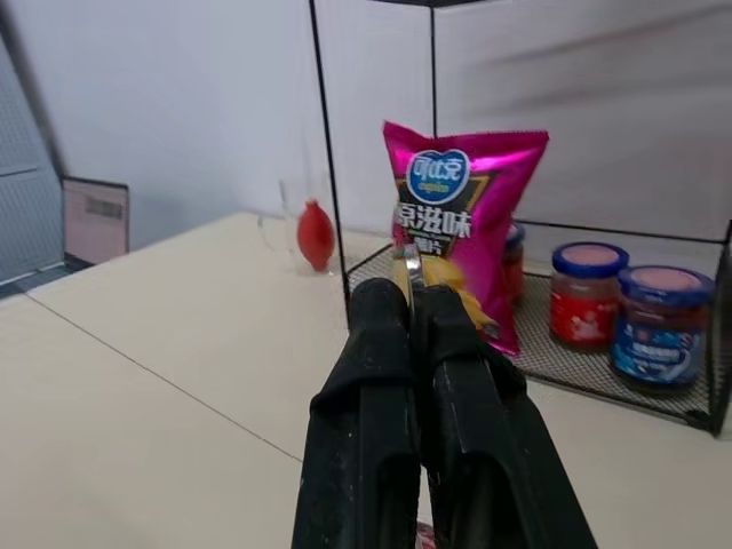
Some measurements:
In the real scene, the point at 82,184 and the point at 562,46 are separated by 104.0 cm, point to point.
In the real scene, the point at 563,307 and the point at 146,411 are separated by 36.4 cm, point to point.
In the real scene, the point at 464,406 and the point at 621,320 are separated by 32.8 cm, point to point.
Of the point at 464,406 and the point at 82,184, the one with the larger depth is the point at 82,184.
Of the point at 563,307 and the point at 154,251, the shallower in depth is the point at 563,307.
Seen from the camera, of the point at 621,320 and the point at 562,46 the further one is the point at 562,46.
